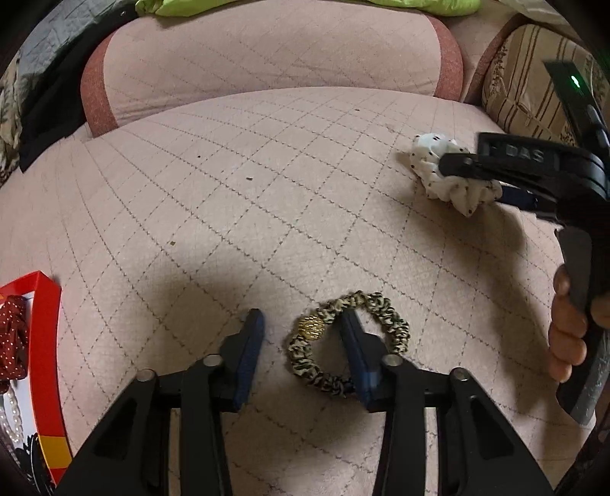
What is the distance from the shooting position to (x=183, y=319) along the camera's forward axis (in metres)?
0.119

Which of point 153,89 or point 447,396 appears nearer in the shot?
point 447,396

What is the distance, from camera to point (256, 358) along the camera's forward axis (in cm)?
9.3

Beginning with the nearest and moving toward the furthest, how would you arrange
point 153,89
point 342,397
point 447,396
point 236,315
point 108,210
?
point 447,396 → point 342,397 → point 236,315 → point 108,210 → point 153,89

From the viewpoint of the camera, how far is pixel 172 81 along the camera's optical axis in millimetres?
258

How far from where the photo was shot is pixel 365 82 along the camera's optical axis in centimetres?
32.3

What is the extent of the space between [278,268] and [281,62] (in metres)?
0.346

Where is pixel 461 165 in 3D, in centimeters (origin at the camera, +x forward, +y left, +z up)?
(13.2, -11.4, 6.5)

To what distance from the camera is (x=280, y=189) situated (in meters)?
0.169

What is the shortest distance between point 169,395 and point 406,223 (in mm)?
172

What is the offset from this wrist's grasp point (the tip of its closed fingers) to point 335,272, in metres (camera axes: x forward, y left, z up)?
(0.007, -0.019, 0.024)

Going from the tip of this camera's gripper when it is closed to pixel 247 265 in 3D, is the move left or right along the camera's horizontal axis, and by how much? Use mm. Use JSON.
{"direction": "left", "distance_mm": 33}

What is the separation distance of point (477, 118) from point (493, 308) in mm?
415

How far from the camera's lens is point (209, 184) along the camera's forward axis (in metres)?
0.171

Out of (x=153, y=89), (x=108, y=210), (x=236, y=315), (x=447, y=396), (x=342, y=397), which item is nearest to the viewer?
(x=447, y=396)

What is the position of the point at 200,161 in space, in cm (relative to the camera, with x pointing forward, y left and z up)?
(18.6, 9.3, 8.5)

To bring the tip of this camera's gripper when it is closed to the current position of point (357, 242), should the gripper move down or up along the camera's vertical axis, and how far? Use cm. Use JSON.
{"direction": "up", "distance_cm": 4.3}

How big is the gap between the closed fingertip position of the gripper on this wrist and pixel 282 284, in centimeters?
2.2

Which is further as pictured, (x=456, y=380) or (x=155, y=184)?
(x=155, y=184)

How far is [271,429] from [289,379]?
1.15 inches

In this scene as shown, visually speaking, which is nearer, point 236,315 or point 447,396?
point 447,396

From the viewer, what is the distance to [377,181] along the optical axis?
0.178 meters

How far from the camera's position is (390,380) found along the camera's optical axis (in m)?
0.071

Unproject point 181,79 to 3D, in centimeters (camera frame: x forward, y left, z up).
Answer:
(26.0, 19.7, 28.4)

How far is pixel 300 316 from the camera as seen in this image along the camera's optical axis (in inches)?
4.89

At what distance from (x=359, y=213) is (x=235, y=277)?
94 millimetres

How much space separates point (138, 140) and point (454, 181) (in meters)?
0.343
